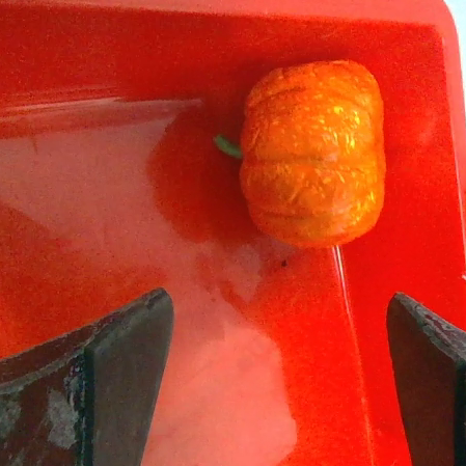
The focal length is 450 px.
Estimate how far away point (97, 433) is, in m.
0.10
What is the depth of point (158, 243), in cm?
17.8
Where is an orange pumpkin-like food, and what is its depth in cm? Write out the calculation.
Pixel: (313, 152)
Edge pixels: (308, 63), (315, 247)
Size in the image = sqrt((315 - 308)^2 + (247 - 63)^2) = 184 px
Physical size ≈ 6.6 cm
Depth = focal length * physical size / size in the image = 450 * 6.6 / 184 = 16.1 cm
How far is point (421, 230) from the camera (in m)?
0.21
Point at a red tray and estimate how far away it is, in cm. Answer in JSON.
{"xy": [12, 203], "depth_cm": 14.4}
